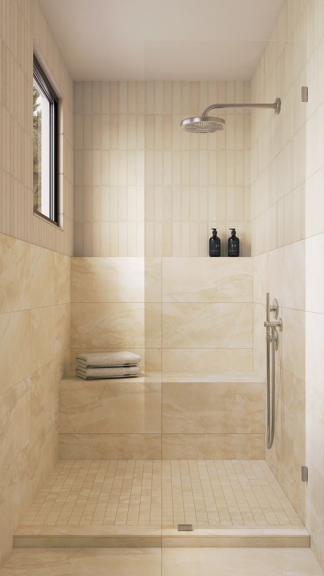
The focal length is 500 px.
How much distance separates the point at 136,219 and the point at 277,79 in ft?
6.11

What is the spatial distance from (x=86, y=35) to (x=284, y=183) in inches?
73.5

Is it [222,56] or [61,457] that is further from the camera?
[61,457]

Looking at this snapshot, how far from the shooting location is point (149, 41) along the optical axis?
2162 millimetres

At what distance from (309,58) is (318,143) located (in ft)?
1.21

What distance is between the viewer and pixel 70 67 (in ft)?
12.0

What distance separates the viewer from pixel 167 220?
221 cm

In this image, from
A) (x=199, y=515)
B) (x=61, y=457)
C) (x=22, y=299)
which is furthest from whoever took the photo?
(x=61, y=457)

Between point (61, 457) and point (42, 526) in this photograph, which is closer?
point (42, 526)

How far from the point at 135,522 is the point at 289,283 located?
4.40ft

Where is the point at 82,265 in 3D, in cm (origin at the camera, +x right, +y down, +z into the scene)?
(-60, -17, 380)

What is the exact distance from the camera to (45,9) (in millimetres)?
2908

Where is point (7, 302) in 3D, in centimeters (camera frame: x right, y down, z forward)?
(-68, 6, 221)

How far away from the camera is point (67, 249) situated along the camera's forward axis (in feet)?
12.0

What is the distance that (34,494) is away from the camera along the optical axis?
105 inches

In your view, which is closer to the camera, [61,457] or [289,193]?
[289,193]

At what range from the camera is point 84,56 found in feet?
11.4

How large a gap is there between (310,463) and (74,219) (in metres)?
2.55

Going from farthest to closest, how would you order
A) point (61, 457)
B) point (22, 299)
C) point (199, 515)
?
1. point (61, 457)
2. point (22, 299)
3. point (199, 515)

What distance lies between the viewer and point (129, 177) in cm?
385

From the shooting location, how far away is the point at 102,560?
221 cm

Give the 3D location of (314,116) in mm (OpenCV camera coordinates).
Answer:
(630, -708, 2078)

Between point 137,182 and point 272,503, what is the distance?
2510 mm
